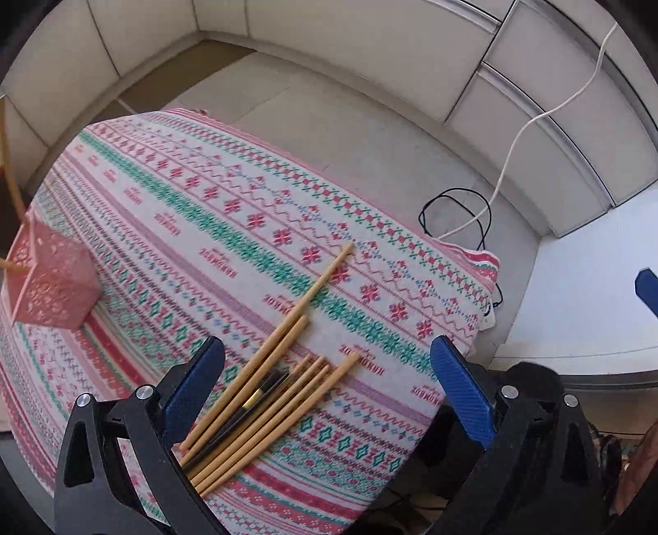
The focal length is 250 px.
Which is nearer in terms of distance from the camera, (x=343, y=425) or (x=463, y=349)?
(x=343, y=425)

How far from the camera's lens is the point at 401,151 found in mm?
577

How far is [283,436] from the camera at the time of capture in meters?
0.168

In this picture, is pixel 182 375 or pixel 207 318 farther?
pixel 207 318

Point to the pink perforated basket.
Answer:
[54,284]

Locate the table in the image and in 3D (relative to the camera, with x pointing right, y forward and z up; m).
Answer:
(255, 231), at (-0.063, 0.210, 0.033)

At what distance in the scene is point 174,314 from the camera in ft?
0.607

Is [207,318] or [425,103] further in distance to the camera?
[425,103]

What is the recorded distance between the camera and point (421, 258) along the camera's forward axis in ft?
0.709

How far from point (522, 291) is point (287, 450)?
2.169 feet

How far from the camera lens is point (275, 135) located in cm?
55.5

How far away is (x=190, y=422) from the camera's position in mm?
71

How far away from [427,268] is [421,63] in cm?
51.2

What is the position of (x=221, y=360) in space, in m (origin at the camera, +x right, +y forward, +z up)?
(-0.050, 0.104, -0.042)

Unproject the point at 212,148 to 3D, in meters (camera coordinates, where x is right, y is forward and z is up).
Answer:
(-0.125, 0.230, 0.129)

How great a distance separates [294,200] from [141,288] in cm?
16.6

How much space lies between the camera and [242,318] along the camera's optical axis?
191 millimetres

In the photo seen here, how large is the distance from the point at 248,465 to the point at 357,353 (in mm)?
137

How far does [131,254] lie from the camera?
0.193 metres
